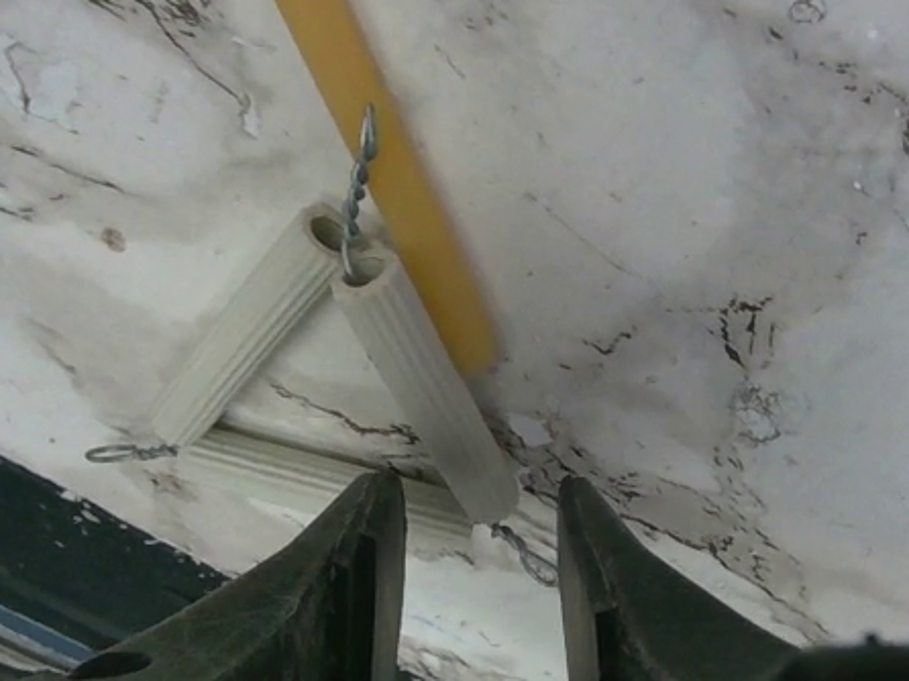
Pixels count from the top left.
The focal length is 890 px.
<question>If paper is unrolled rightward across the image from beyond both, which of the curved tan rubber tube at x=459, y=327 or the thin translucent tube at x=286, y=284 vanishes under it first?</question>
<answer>the thin translucent tube</answer>
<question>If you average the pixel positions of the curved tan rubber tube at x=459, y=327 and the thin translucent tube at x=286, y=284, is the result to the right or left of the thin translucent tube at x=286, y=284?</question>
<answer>right</answer>
